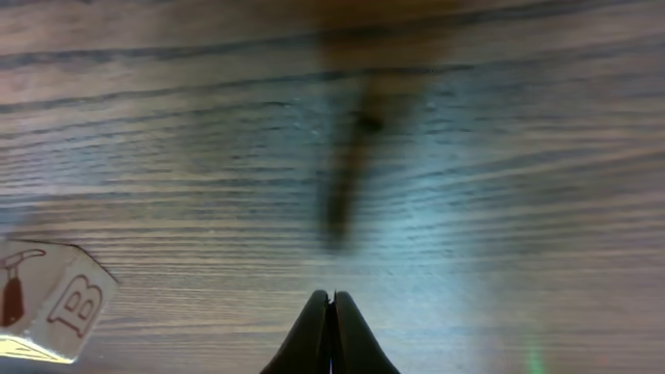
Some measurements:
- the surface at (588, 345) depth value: 130mm.
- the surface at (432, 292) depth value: 111mm.
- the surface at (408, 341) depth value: 148mm.
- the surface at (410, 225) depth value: 85mm.
